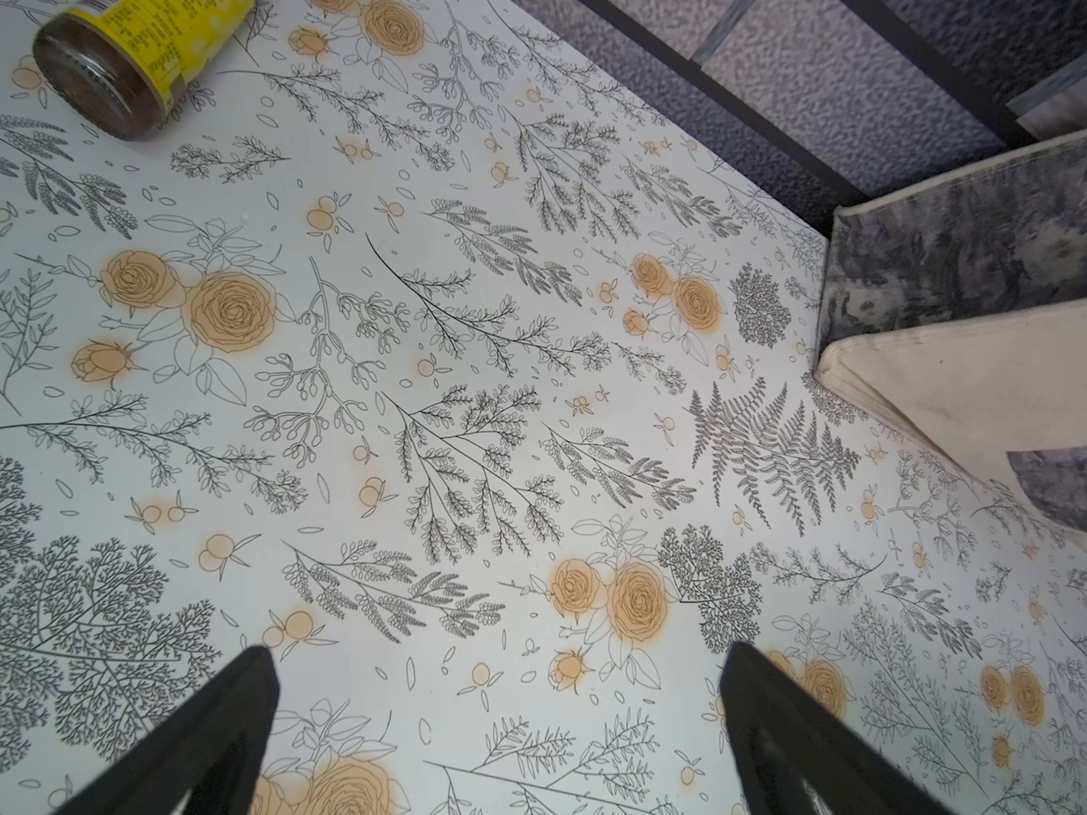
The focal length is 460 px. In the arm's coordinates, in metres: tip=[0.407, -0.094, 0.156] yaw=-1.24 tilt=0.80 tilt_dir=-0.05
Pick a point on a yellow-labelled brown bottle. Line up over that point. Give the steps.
Yellow-labelled brown bottle: pixel (119, 55)
Spot straight below the gripper: (390, 591)
Error right in the image ≈ -0.128 m
Error up in the image ≈ 0.206 m
Image right, in the arm's axes = (cos(yaw), sin(yaw)) = (cos(-1.24), sin(-1.24)) = (0.325, -0.946)
Image up, in the arm's axes = (-sin(yaw), cos(yaw)) = (0.946, 0.325)
Move = error right × image right + error up × image up = -0.128 × (0.325, -0.946) + 0.206 × (0.946, 0.325) = (0.153, 0.188) m
Target = tip + move = (0.407, -0.094) + (0.153, 0.188) = (0.560, 0.094) m
Distance to move = √(0.153² + 0.188²) = 0.242 m
Lined up to begin with (within 0.02 m)? 0.242 ≥ 0.02, so no
